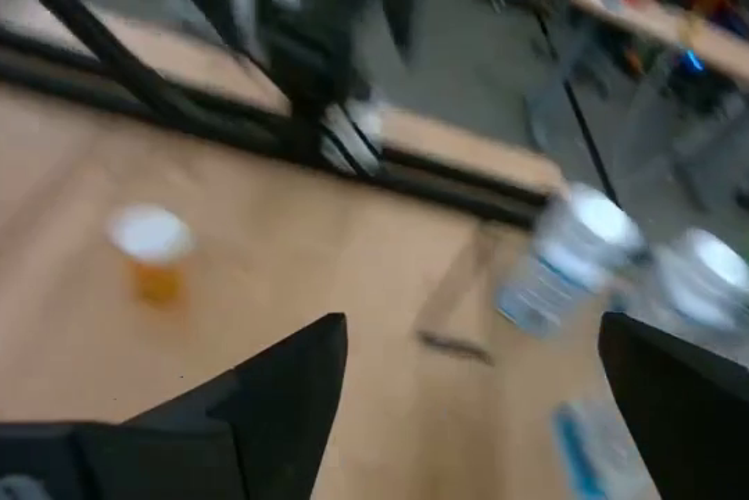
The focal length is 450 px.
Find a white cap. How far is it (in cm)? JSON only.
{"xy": [151, 235], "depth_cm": 31.5}
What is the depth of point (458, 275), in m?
0.48
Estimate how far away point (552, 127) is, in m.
2.67
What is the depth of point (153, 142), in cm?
45.2
